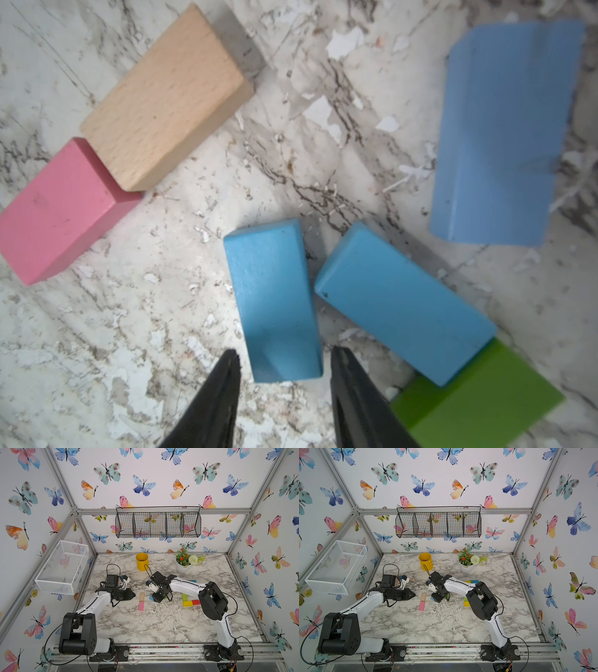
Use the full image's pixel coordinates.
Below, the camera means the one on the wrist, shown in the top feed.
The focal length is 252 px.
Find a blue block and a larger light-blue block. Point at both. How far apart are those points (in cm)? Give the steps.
Blue block: pixel (275, 298), depth ≈ 9.4 cm
Larger light-blue block: pixel (502, 132), depth ≈ 7.7 cm
Offset in the image plane ≈ 8.7 cm
Depth offset = 9.4 - 7.7 = 1.7 cm
Total distance = √(offset in the image plane² + depth offset²) = √(8.7² + 1.7²) = 8.9 cm
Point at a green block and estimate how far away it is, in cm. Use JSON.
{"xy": [478, 395], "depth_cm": 8.9}
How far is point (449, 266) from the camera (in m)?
0.10
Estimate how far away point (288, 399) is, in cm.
11.7
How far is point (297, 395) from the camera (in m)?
0.12
